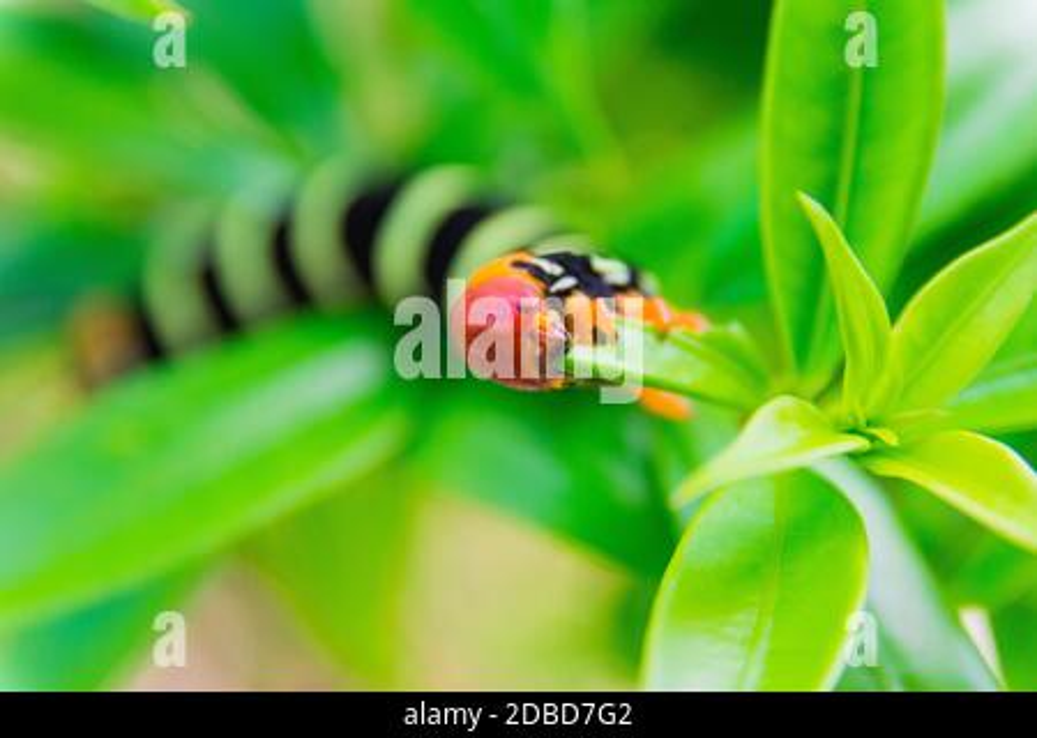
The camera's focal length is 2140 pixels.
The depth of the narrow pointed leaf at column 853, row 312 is 7 in.
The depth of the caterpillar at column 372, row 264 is 9 in.
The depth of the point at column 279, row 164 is 10 in.
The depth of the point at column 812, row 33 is 7 in.
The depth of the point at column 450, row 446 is 9 in.
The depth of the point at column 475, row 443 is 9 in.
